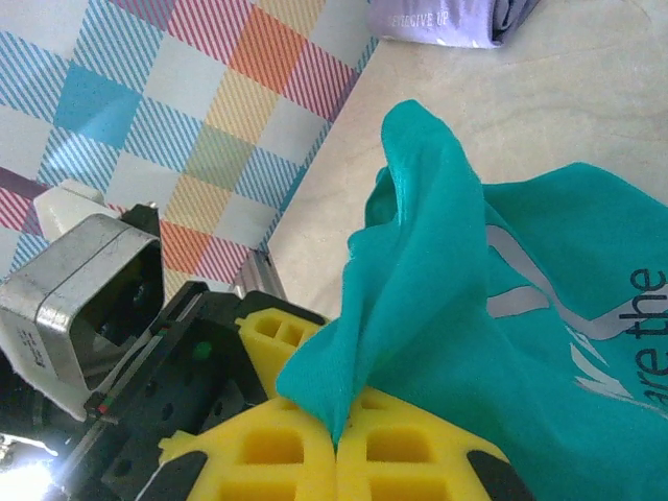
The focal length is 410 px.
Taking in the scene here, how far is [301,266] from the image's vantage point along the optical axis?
0.568 meters

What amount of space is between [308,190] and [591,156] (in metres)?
0.401

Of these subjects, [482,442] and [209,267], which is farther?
[209,267]

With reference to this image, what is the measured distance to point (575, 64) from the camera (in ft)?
1.002

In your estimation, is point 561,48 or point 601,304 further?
point 561,48

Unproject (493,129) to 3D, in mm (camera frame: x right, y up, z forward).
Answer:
(142, 106, 354)

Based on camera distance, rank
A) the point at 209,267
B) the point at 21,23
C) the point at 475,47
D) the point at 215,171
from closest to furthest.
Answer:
the point at 475,47 < the point at 21,23 < the point at 215,171 < the point at 209,267

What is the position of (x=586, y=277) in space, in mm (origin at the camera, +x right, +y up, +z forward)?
(141, -14, 223)

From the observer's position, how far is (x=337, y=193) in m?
0.545

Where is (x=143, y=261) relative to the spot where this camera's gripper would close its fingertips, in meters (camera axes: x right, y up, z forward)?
(-0.060, 0.032, 0.037)

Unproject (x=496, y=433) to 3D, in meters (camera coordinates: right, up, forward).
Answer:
(0.043, -0.047, 0.104)

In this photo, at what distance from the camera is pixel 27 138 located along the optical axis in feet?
1.769

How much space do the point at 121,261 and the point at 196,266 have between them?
0.629m

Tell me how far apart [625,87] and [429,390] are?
11.14 inches

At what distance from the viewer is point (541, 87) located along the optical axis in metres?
0.325

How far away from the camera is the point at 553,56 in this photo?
0.324 m

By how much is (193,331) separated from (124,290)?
0.048m

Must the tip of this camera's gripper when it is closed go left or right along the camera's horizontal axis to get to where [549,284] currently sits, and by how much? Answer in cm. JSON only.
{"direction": "right", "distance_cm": 12.0}

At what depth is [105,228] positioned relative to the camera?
127 millimetres

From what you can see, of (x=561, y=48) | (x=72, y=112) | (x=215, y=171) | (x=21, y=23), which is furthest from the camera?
(x=215, y=171)

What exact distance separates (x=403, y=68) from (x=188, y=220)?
406mm

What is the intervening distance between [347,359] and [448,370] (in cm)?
3.8

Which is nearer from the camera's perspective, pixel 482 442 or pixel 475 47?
pixel 482 442

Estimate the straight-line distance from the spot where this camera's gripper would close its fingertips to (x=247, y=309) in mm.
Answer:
96

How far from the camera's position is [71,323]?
0.108 metres

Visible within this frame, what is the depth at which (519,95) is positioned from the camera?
341 mm

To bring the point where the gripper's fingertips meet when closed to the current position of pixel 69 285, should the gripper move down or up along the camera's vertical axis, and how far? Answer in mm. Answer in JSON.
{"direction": "up", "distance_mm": 26}
